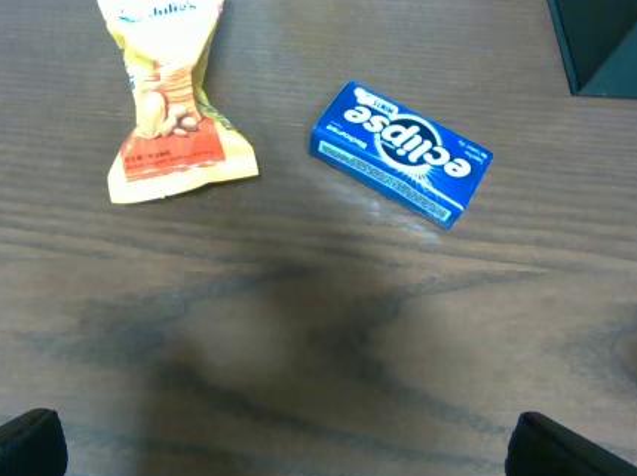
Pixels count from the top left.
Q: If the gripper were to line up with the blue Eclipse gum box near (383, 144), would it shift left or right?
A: Right, as far as I can tell.
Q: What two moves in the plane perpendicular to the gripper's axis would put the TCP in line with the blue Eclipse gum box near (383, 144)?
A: It's 4.5cm right and 2.6cm up in the gripper's frame.
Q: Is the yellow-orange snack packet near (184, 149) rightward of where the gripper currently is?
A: No
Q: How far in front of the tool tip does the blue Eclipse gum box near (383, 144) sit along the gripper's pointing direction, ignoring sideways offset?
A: Around 14.7cm to go.
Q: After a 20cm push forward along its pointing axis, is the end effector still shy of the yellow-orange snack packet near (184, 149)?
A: No
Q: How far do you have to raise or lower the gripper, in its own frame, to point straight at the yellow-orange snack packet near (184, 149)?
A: Move 2.6cm up.
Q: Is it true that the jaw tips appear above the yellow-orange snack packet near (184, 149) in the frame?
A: No.
